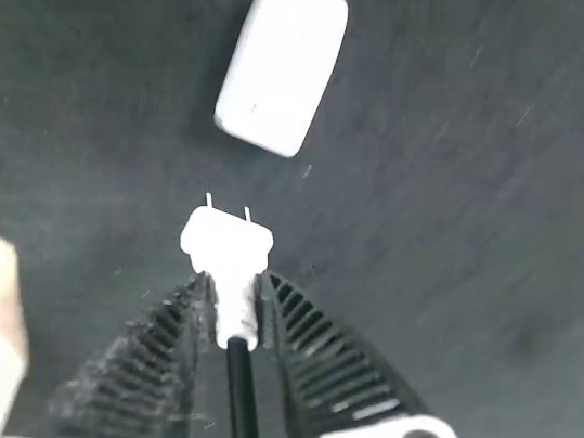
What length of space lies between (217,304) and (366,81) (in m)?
0.108

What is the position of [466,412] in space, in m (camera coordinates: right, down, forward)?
(0.097, 0.108, 0.280)

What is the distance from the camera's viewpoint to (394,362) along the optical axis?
250mm

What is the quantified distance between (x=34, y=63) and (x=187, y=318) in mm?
105

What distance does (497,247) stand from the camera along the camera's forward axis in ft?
0.784

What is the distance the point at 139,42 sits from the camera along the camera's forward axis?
0.163 meters

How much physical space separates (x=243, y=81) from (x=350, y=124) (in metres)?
0.054

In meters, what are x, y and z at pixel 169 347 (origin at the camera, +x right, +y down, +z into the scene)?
(-0.025, 0.027, 0.101)

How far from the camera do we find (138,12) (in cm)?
16.0

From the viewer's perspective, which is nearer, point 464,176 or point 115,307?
point 115,307

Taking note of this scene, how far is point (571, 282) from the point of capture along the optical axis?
0.261 meters

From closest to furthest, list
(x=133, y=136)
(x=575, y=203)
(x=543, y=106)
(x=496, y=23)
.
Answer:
(x=133, y=136)
(x=496, y=23)
(x=543, y=106)
(x=575, y=203)

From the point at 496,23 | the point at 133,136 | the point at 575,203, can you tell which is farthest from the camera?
the point at 575,203

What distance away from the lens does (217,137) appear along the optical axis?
0.182 meters

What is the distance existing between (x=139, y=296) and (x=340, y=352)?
12.1cm

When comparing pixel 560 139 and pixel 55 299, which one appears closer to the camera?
pixel 55 299

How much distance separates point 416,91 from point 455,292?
10.2cm

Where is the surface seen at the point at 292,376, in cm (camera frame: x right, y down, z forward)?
(0.0, 3.0, 9.4)

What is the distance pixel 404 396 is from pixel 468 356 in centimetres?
19.3

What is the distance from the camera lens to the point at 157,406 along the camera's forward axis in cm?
8.6

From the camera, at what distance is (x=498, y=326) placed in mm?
260

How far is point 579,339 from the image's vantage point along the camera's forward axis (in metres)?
0.281

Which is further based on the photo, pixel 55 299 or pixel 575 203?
pixel 575 203
